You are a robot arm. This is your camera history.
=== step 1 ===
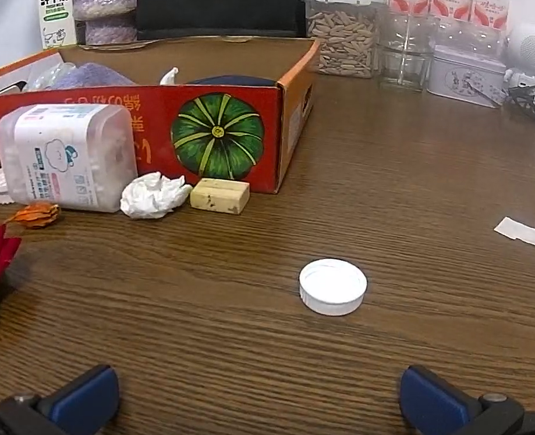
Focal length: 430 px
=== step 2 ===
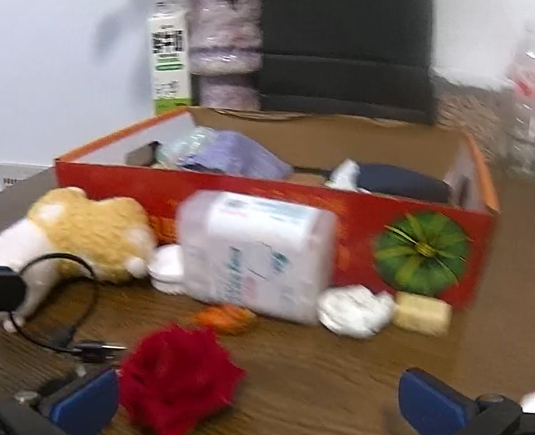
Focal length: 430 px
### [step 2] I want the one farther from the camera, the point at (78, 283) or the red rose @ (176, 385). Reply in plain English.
The point at (78, 283) is further away.

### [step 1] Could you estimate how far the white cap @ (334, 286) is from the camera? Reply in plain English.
The depth is 19.1 cm.

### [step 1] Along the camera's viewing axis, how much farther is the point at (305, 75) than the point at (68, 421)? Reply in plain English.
23.8 cm.

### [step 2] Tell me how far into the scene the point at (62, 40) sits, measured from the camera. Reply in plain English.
It's about 94.1 cm away.

